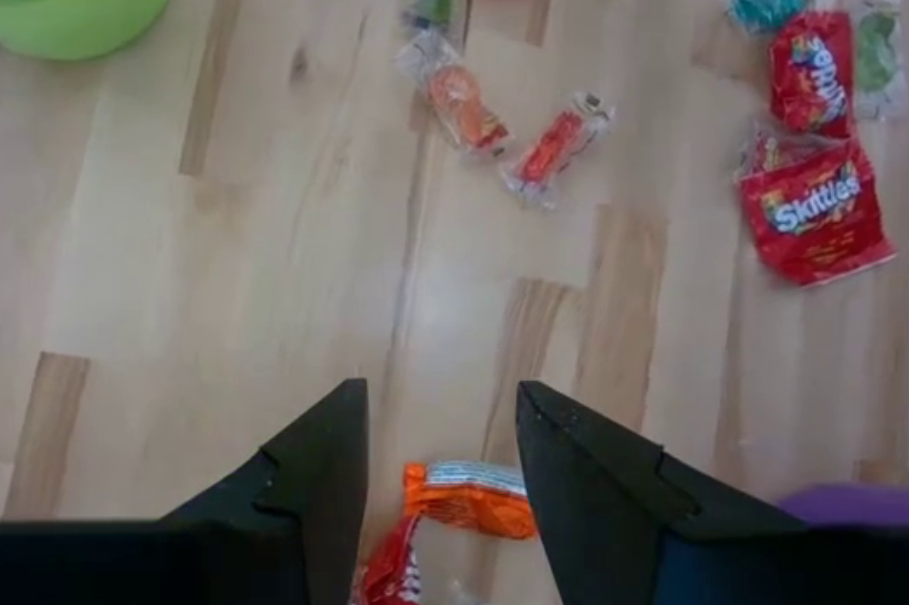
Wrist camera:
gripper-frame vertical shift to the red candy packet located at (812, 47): 0.085 m up
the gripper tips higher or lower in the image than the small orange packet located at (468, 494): higher
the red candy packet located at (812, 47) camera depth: 0.315 m
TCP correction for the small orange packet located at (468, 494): 0.025 m to the right and 0.120 m down
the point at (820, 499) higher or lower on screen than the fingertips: lower
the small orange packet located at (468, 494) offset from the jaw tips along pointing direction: 0.124 m
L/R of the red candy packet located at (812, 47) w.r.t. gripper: right
